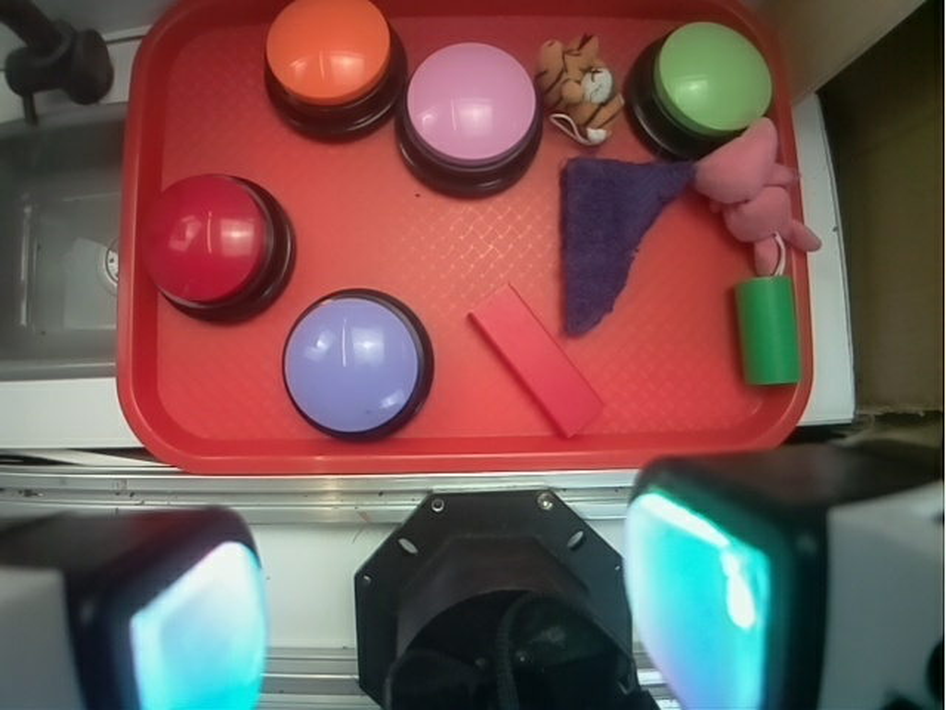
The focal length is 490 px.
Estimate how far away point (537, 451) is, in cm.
27.3
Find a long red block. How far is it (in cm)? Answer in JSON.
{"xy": [535, 360], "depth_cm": 27.1}
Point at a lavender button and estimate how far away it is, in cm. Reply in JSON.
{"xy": [356, 360], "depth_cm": 24.9}
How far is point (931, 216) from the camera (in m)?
0.249
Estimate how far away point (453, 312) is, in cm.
28.6
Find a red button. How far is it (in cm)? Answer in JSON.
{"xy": [212, 241], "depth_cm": 25.2}
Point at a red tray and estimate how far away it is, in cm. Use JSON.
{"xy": [164, 401], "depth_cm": 28.3}
